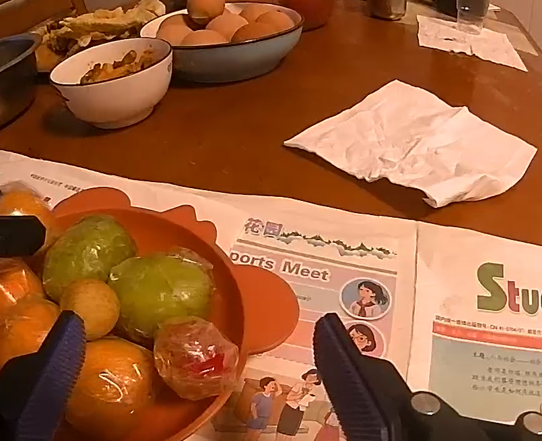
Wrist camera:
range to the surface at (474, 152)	30.7 centimetres
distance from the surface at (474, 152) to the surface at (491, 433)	28.1 centimetres
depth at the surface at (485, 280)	21.3 centimetres
